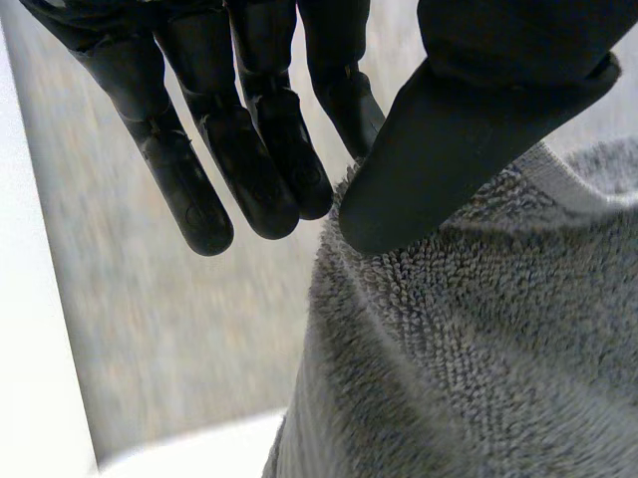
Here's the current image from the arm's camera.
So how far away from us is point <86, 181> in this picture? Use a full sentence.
By my estimate, point <86, 181> is 25.2 inches from the camera.

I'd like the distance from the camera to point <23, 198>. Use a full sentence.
The picture puts point <23, 198> at a depth of 22.9 inches.

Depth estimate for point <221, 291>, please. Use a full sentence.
The camera sees point <221, 291> at a depth of 26.5 inches.

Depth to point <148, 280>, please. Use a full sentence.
From the viewpoint of this photo, point <148, 280> is 25.8 inches away.

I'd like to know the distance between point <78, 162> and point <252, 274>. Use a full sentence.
The estimated distance from point <252, 274> to point <78, 162> is 13.4 inches.

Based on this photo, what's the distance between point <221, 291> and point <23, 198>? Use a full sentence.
The real-world distance between point <221, 291> and point <23, 198> is approximately 12.9 inches.

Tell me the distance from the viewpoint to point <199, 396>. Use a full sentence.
Along the camera's viewing axis, point <199, 396> is 26.3 inches out.

